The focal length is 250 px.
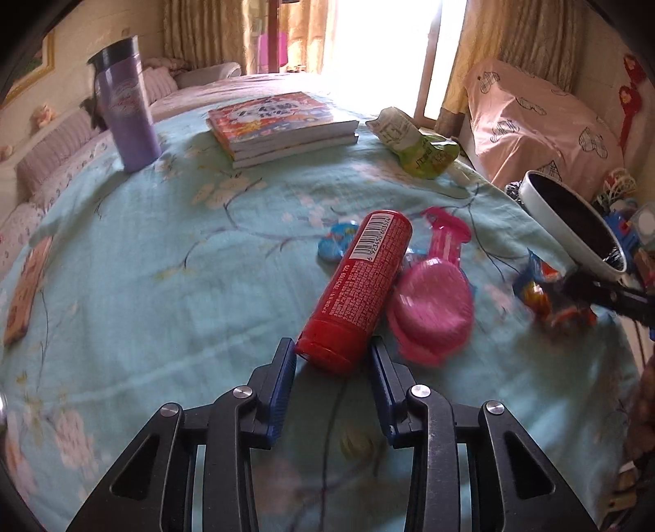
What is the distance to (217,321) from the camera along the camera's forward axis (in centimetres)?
12.9

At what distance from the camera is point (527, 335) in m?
0.128

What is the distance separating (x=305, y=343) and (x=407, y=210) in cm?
14.2

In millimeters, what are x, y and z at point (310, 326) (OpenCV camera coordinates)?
(-9, 20, 108)

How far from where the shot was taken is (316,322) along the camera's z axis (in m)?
0.107

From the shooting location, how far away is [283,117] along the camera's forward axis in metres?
0.253

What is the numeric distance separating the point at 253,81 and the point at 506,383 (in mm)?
1739

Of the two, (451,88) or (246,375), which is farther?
(451,88)

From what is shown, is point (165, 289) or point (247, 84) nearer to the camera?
point (165, 289)

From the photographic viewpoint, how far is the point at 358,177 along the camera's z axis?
216 millimetres

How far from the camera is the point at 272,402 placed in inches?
2.90

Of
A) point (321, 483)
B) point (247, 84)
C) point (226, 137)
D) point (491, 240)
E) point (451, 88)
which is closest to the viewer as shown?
point (321, 483)

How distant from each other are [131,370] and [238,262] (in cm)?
9.7

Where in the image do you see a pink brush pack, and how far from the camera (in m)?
[430,315], 0.108 m

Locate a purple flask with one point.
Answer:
(127,107)

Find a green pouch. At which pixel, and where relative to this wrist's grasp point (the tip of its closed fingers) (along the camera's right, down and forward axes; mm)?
(422, 156), offset (98, -169, 106)

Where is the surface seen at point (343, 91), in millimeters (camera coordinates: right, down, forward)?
(138, -2198, 2333)

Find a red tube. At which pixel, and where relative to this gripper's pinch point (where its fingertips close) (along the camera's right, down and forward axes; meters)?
(360,287), offset (0.013, -0.032, -0.019)

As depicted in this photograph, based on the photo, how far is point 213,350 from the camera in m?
0.118

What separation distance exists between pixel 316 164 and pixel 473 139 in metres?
1.616

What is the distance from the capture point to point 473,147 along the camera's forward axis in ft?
4.159
